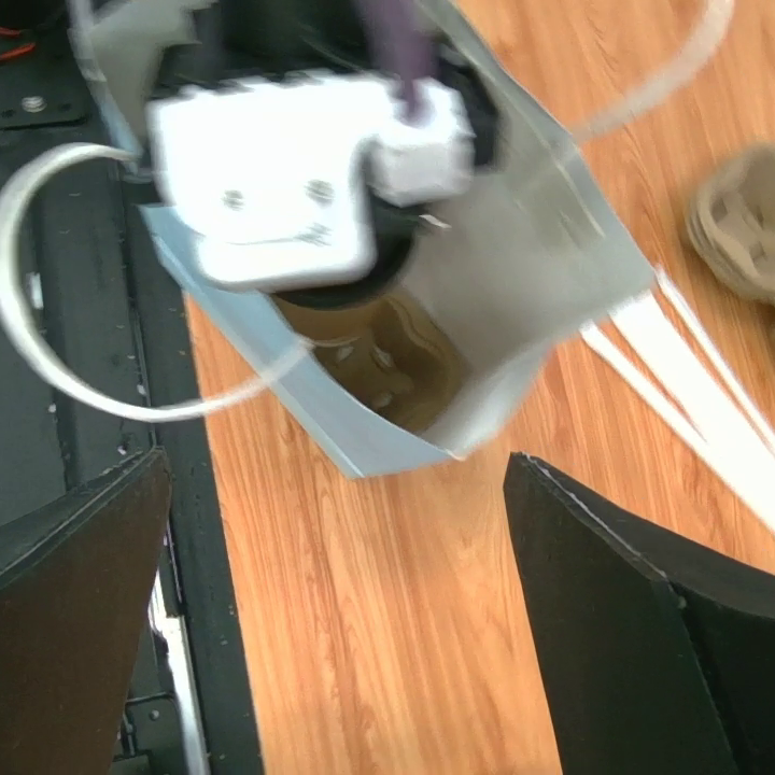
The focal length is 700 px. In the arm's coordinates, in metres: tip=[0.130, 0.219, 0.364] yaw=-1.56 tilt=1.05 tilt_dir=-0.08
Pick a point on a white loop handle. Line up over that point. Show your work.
White loop handle: pixel (34, 173)
Where the gripper would land: (265, 490)
Offset right in the image ≈ -0.169 m
Offset up in the image ≈ 0.224 m
Image right, in the arm's axes = (cos(yaw), sin(yaw)) = (cos(-1.56), sin(-1.56)) = (0.011, -1.000)
Image up, in the arm's axes = (-sin(yaw), cos(yaw)) = (1.000, 0.011)
Move = offset right * image right + offset up * image up = -0.169 * (0.011, -1.000) + 0.224 * (1.000, 0.011) = (0.222, 0.171) m
Target = tip + move = (0.130, 0.219) + (0.222, 0.171) = (0.352, 0.390) m
Length of the move = sqrt(0.222^2 + 0.171^2) = 0.280 m
Lined up before the move (within 0.02 m)? 0.280 >= 0.02, so no
